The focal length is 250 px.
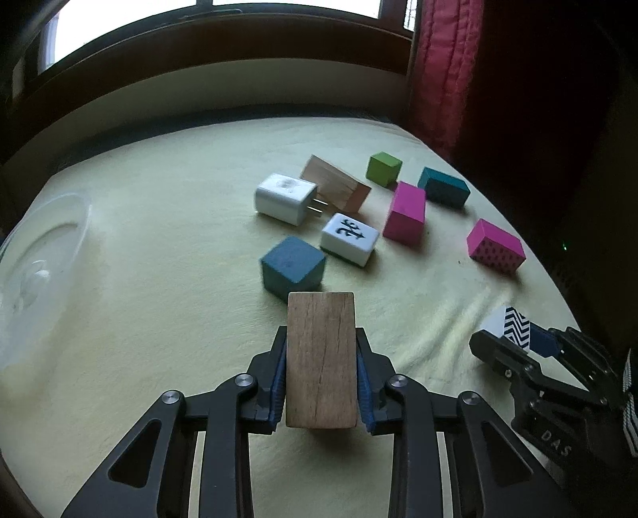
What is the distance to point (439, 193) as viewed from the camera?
0.834 feet

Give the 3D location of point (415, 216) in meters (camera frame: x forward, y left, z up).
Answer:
(0.190, -0.080, 0.044)

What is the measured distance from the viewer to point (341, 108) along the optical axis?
1.552 ft

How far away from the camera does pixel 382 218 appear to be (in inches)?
9.00

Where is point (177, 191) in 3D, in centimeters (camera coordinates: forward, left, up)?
(22.1, 14.9, 8.3)

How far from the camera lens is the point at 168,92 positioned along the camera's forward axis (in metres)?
0.332

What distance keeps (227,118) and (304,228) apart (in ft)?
1.097

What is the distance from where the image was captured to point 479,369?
5.48 inches

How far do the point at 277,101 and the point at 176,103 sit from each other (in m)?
0.225

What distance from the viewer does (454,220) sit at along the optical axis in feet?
0.810

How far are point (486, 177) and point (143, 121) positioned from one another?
719 millimetres

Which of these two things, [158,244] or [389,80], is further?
[389,80]

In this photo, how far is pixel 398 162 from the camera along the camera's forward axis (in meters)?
0.256

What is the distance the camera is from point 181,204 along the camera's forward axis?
0.683 ft

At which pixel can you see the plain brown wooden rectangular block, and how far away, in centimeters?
(320, 358), 9.4 centimeters

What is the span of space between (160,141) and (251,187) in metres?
0.241

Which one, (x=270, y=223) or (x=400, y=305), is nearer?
(x=400, y=305)

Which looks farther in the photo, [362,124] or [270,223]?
[362,124]
